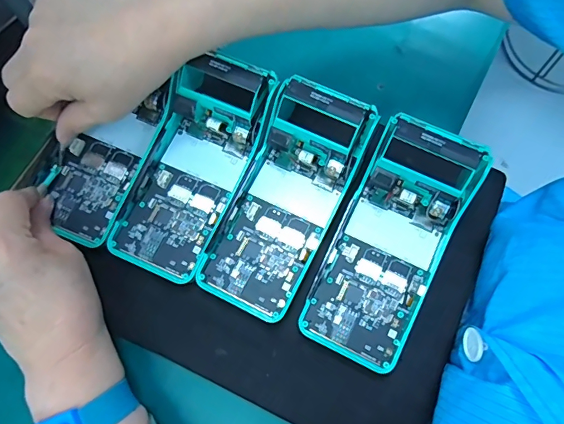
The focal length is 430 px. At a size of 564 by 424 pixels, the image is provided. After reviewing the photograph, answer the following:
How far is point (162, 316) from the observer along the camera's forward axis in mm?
324

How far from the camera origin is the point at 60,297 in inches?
10.82

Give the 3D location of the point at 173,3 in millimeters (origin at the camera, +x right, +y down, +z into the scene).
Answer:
(-68, -131, 272)

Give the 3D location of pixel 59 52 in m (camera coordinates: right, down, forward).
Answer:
(-0.138, -0.099, 0.268)

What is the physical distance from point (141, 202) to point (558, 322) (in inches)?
11.37

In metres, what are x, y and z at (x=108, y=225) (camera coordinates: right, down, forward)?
(-0.136, 0.010, 0.340)

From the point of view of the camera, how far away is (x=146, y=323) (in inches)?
12.80

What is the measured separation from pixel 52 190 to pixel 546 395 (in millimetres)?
353

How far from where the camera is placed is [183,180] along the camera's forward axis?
353mm

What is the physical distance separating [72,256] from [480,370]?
0.269 metres

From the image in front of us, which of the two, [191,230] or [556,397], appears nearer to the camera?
[556,397]

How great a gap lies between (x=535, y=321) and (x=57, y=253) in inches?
11.58

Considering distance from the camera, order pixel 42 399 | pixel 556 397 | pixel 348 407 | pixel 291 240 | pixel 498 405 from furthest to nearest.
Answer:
pixel 291 240 → pixel 348 407 → pixel 42 399 → pixel 498 405 → pixel 556 397

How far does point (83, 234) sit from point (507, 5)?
1.119 feet

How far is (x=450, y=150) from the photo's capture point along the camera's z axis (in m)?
0.296

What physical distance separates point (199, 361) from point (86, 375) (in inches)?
3.10

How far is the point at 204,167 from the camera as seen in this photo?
1.171 feet

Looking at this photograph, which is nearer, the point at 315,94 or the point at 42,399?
the point at 42,399

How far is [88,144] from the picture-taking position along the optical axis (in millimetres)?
360

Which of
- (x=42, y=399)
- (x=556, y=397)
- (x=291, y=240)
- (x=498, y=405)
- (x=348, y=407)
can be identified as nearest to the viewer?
(x=556, y=397)

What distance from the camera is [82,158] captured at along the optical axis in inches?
14.02

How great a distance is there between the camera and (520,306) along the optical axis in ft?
0.814
